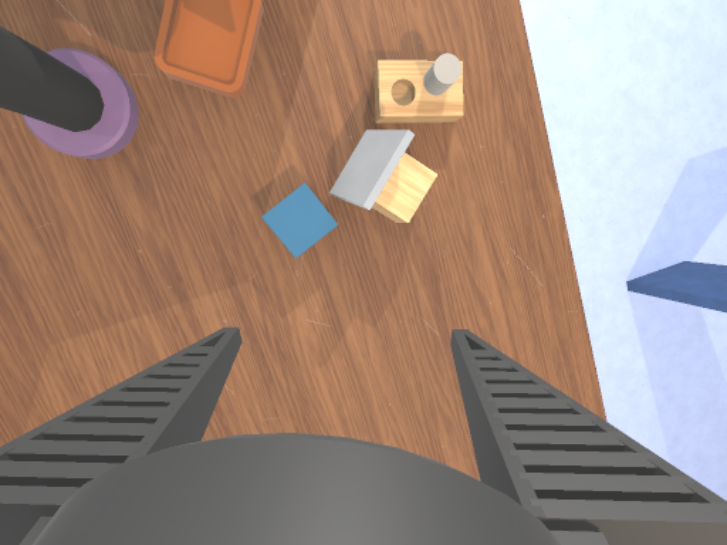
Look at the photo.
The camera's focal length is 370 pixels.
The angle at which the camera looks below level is 79 deg.
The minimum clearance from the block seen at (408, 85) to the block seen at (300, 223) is 3.8 in.
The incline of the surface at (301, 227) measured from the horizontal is 0 deg.
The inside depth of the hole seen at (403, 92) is 0.5 in.
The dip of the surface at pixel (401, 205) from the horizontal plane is 0 deg.
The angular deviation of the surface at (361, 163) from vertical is 23 deg.
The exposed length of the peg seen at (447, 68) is 1.2 in.
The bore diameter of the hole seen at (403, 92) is 1.0 in.
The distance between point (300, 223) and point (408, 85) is 6.8 in.
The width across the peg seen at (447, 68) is 1.0 in.
